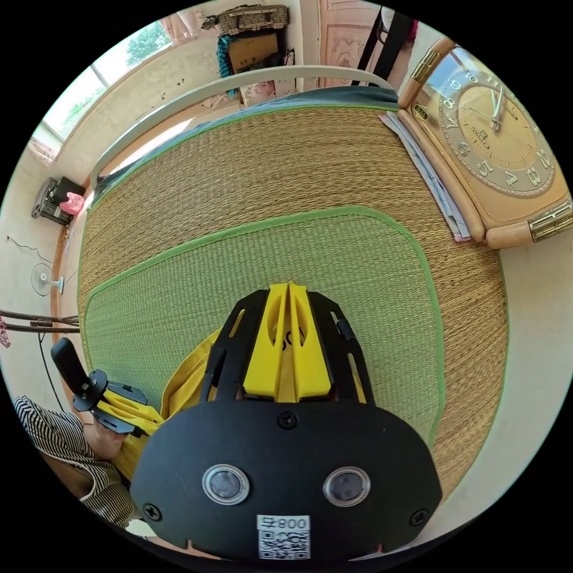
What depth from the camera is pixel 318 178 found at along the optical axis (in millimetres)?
171

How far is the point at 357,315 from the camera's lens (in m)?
0.159

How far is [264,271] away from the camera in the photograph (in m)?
0.169

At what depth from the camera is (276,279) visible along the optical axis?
0.167 m

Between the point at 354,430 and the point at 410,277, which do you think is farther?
the point at 410,277

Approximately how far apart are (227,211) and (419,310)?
0.249 m

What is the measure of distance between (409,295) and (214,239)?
228 mm

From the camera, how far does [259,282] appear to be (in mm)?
169

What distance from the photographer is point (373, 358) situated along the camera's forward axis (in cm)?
15.3

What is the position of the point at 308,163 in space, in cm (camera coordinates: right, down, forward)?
(2.5, -15.6, 17.2)

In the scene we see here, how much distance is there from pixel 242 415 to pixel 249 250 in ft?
0.506

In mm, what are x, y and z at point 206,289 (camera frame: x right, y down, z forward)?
(-89, -1, 171)

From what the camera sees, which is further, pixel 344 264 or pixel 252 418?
pixel 344 264

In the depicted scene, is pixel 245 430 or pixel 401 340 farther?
pixel 401 340

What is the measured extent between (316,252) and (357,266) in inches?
1.79

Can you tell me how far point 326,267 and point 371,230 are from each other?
0.226 feet

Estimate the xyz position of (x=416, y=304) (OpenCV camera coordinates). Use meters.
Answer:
(0.145, 0.016, 0.156)

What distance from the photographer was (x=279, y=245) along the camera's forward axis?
170mm

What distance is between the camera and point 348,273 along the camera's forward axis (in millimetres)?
164

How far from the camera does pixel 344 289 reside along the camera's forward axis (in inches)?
6.40

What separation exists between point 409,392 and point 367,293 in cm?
13.2
